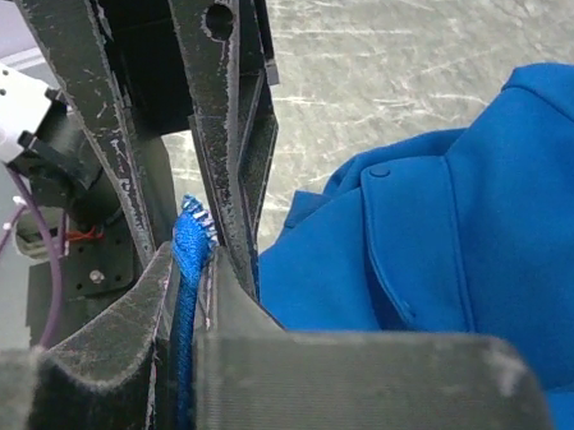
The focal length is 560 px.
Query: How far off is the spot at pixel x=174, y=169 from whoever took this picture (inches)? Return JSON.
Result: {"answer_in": 22.9}
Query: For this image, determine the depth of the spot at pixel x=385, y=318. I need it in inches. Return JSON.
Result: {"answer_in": 15.8}
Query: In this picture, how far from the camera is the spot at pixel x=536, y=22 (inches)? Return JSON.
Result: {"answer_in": 23.4}
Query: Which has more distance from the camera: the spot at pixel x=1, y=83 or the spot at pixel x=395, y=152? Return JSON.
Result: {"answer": "spot at pixel x=395, y=152"}
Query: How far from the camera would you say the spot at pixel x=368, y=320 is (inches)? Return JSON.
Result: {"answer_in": 15.9}
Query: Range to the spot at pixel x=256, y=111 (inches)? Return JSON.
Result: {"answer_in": 7.3}
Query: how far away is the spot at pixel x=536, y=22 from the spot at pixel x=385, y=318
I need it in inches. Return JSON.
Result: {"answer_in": 15.1}
